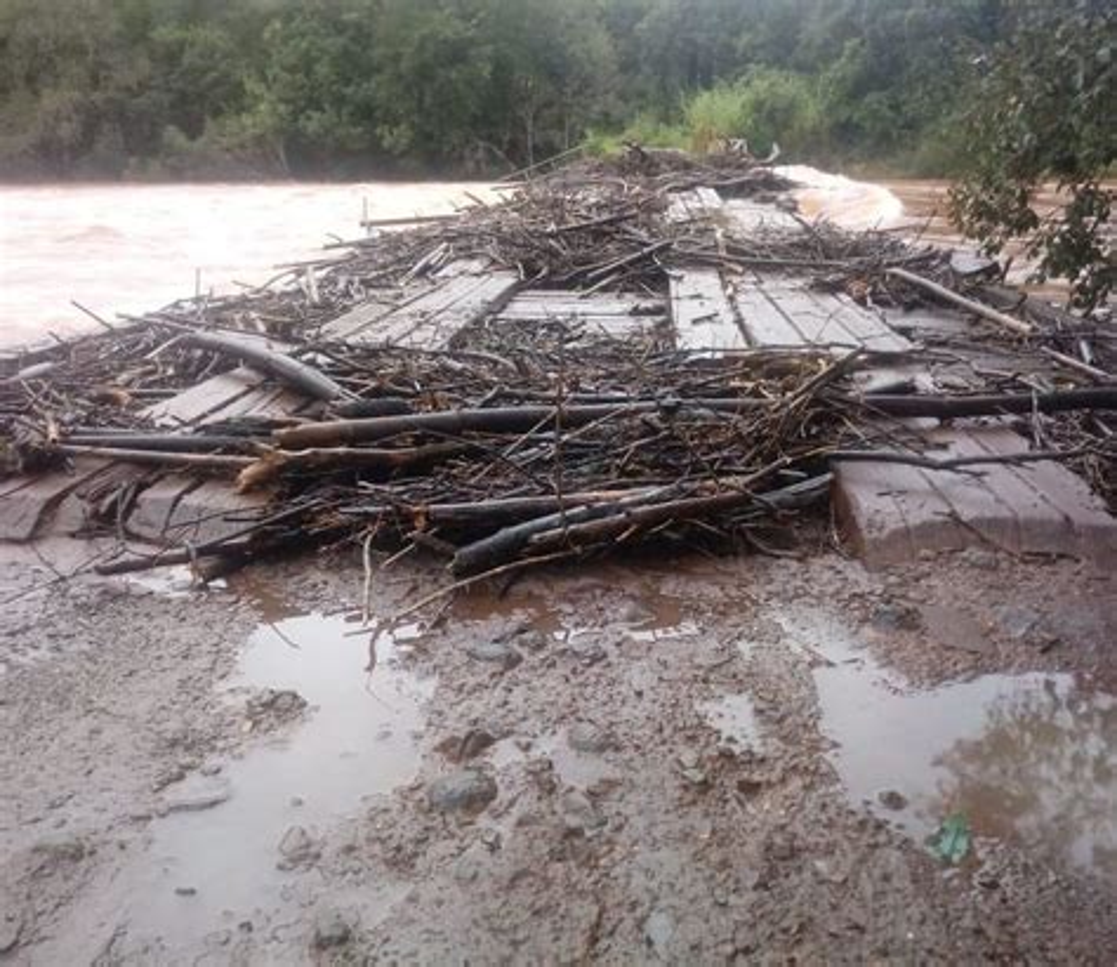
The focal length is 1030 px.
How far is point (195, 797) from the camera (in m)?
2.488
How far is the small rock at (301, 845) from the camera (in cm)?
229.5
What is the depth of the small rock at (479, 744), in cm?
266.0
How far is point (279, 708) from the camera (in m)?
2.875
